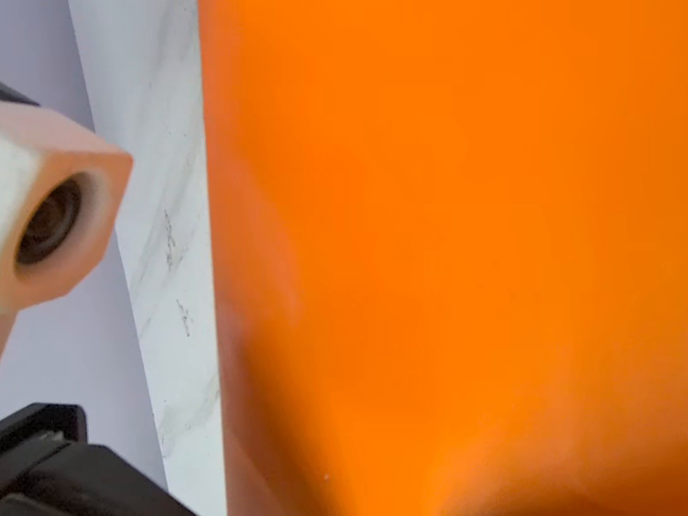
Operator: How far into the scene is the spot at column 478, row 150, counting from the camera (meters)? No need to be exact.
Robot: ~0.08 m
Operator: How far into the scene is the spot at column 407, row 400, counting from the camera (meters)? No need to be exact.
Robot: ~0.10 m
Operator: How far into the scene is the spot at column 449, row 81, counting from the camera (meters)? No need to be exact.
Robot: ~0.08 m
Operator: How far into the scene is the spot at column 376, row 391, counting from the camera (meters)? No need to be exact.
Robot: ~0.11 m
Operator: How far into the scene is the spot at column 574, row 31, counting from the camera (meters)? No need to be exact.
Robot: ~0.06 m
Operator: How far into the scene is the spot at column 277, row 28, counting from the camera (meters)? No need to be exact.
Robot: ~0.11 m
